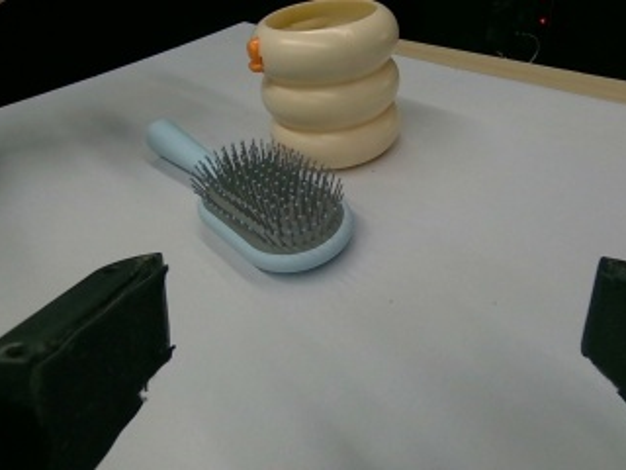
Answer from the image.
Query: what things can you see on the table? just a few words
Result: a hairbrush and a cream ringed container
Query: the depth at the holder at (331, 79)? Report lengths in centimetres.
Result: approx. 26.9 cm
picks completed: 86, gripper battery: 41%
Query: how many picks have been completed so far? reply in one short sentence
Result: 86 picks have been completed.
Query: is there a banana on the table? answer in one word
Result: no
Query: What's the depth of the spot at pixel (341, 120) in this frame? Report lengths in centimetres.
Result: approx. 28.6 cm
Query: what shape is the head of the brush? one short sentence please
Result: the brush head is a rounded oval paddle.
